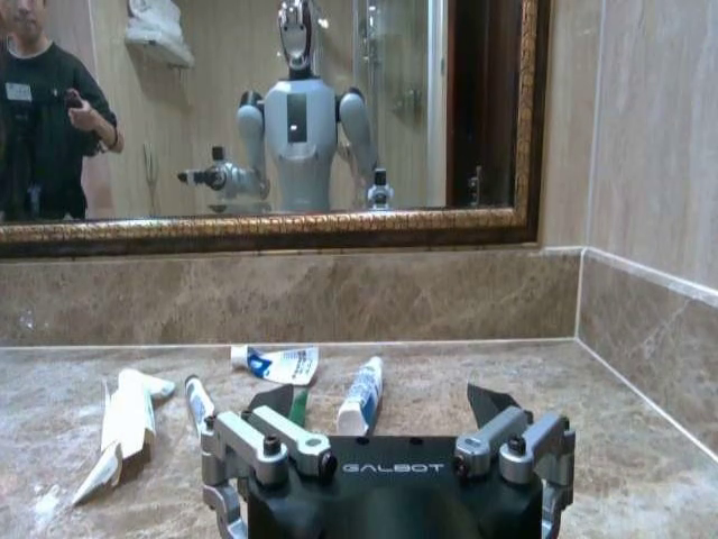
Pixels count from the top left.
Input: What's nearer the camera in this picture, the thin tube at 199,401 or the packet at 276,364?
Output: The thin tube.
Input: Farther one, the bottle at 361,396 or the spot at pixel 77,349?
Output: The spot at pixel 77,349.
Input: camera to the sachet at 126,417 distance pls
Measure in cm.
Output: About 37.9 cm.
